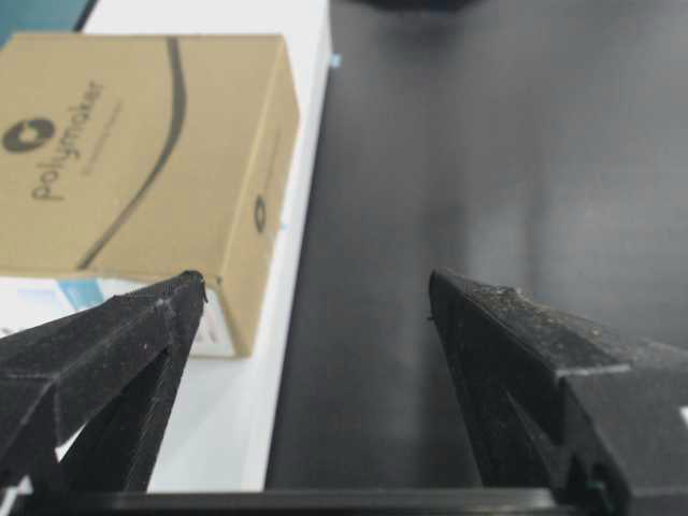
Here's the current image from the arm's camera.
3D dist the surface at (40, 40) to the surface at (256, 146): 215 mm
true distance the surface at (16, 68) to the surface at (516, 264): 384 mm
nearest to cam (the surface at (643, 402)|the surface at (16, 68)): The surface at (643, 402)
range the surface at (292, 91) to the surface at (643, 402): 434 mm
